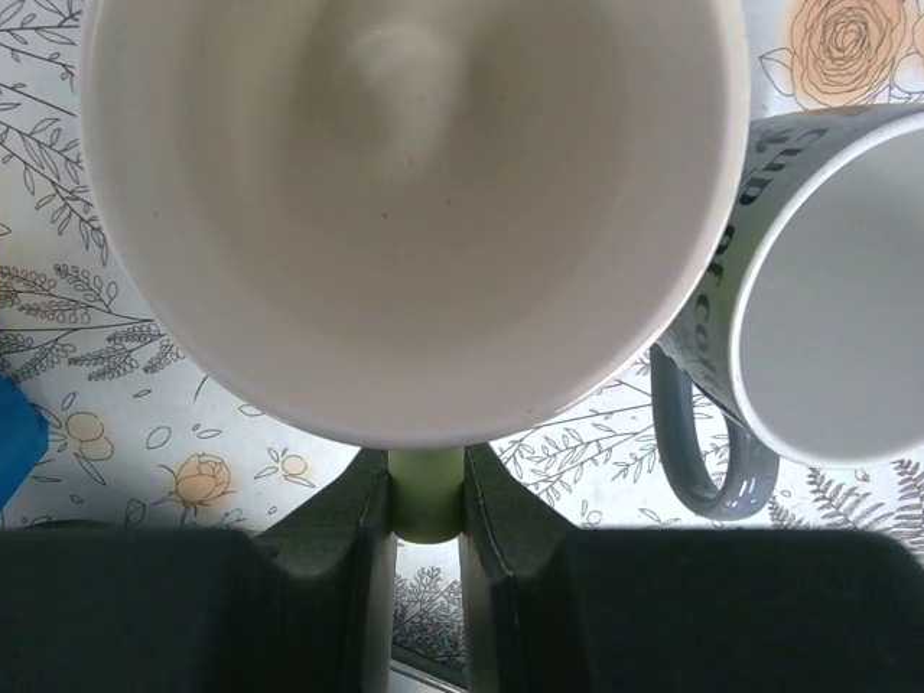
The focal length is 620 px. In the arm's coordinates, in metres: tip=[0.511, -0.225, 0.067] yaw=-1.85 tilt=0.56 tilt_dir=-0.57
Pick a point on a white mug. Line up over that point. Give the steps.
White mug: pixel (415, 181)
Going straight down, the gripper lands at: (406, 359)
Gap right in the picture ≈ -0.004 m
Gap up in the picture ≈ 0.059 m
Picture right, in the arm's axes = (cos(yaw), sin(yaw)) = (cos(-1.85), sin(-1.85)) = (-0.276, -0.961)
Picture up, in the arm's axes = (-sin(yaw), cos(yaw)) = (0.961, -0.276)
Move = gap right × picture right + gap up × picture up = -0.004 × (-0.276, -0.961) + 0.059 × (0.961, -0.276) = (0.058, -0.012) m
Target = tip + move = (0.511, -0.225) + (0.058, -0.012) = (0.569, -0.237) m
Distance to move = √(0.058² + (-0.012)²) = 0.059 m
Already lined up (within 0.02 m)? 0.059 ≥ 0.02, so no
